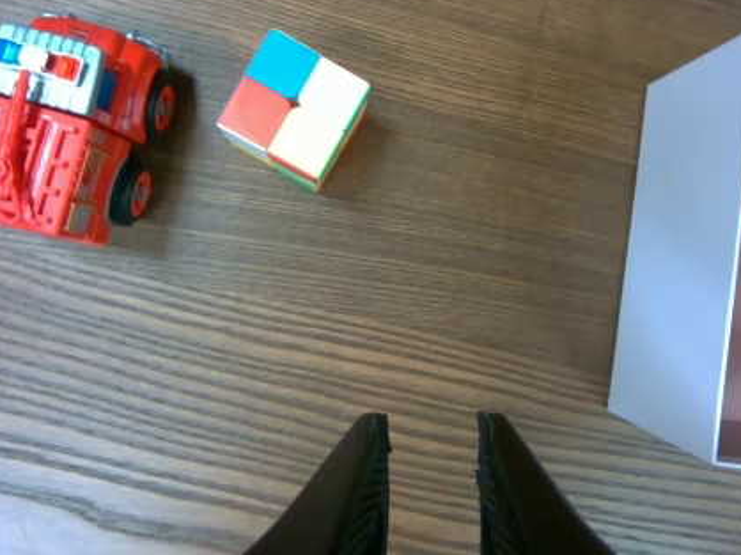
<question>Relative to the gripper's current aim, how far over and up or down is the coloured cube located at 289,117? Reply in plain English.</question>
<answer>Go 6.4cm left and 0.9cm up.</answer>
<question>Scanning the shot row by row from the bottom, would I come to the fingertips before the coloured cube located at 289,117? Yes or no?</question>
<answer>Yes.</answer>
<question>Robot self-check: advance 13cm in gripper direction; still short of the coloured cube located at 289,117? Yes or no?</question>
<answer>yes</answer>
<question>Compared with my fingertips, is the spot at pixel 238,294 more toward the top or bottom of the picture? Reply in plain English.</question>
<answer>The spot at pixel 238,294 is nearer the top of the picture than the fingertips.</answer>
